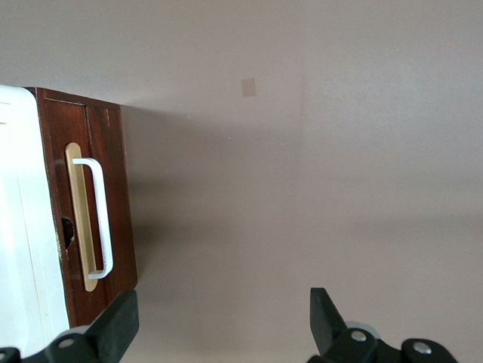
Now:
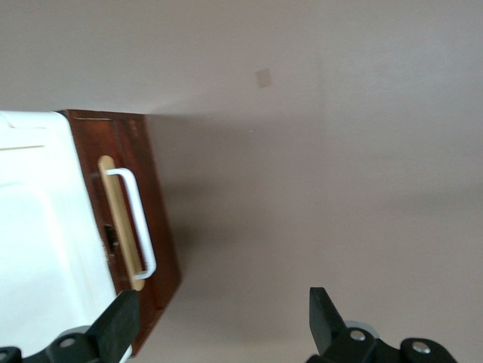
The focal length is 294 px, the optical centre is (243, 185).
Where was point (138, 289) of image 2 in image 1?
[89, 289]
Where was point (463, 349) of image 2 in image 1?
out of view
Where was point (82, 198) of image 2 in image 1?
[42, 186]
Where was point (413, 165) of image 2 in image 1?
[378, 191]
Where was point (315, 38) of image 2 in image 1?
[303, 57]
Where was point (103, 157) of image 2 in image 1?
[70, 144]
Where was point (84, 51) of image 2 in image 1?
[61, 27]
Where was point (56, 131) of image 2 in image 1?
[21, 109]
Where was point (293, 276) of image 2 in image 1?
[253, 287]
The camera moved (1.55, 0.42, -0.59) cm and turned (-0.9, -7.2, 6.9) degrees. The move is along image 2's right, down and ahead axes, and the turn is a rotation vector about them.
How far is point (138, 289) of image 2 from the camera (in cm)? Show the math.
In image 1: (89, 289)
Lens distortion: small
With the camera's turn undone = (89, 289) rotated by (0.9, 7.2, -6.9) degrees = (146, 293)
Shift in x = 146 − 138 = 8 px, too small to triangulate
Estimated depth ≈ 44.8 cm
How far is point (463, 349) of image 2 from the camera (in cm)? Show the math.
In image 1: out of view, so can't triangulate
Estimated depth ≈ 57.3 cm
